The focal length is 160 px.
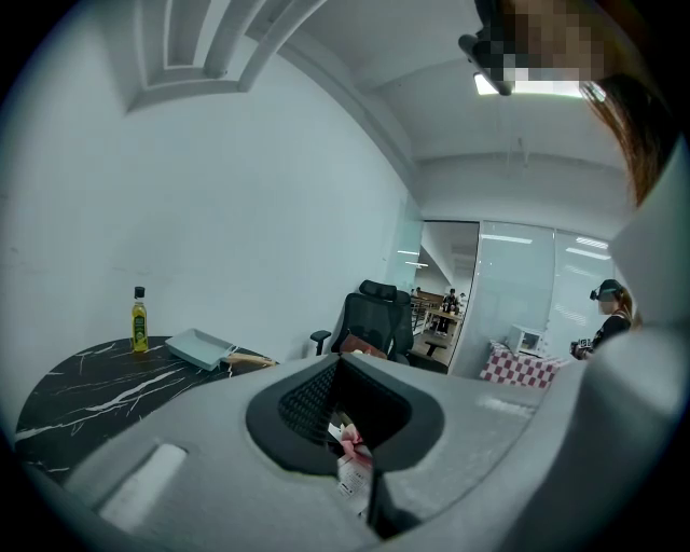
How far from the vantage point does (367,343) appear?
4.103ft

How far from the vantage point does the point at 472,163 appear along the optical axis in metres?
2.003

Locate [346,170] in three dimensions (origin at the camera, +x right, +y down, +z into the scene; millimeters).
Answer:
(44, -870, 1233)

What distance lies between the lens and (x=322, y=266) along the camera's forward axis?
123.5cm

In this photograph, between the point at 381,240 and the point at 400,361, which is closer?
the point at 400,361

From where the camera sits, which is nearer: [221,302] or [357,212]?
[221,302]

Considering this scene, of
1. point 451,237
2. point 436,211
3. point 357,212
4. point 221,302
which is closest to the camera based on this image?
point 221,302

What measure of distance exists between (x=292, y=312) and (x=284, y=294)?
152mm

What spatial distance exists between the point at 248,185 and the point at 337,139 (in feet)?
2.819

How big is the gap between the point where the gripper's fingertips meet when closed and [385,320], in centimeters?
139.6

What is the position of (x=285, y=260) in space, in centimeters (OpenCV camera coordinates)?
(-35.8, -8.9, 100.4)

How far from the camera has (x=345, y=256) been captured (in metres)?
1.394

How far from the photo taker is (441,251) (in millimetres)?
3902

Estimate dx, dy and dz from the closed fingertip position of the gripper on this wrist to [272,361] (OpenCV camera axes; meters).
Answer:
(-0.236, 0.236, 0.367)

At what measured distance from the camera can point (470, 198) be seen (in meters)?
2.053

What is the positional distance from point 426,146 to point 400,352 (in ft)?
10.511

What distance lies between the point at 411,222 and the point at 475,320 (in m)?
1.677

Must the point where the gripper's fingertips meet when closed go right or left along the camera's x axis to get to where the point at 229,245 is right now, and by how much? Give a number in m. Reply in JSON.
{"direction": "left", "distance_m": 0.597}

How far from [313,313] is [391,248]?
127.3cm

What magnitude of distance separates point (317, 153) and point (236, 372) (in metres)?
1.341

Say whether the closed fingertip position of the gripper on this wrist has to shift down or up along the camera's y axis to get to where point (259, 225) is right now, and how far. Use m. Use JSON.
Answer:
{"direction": "up", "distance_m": 0.329}

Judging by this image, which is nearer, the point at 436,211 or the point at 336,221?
the point at 336,221

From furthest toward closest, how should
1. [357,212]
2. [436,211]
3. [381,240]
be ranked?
[436,211] > [381,240] > [357,212]

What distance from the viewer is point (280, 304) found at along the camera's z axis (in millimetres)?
1029

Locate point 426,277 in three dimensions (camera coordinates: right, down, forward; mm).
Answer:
(2689, 107, 4806)

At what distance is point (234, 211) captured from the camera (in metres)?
0.739

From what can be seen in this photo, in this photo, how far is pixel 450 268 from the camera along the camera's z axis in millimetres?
4299
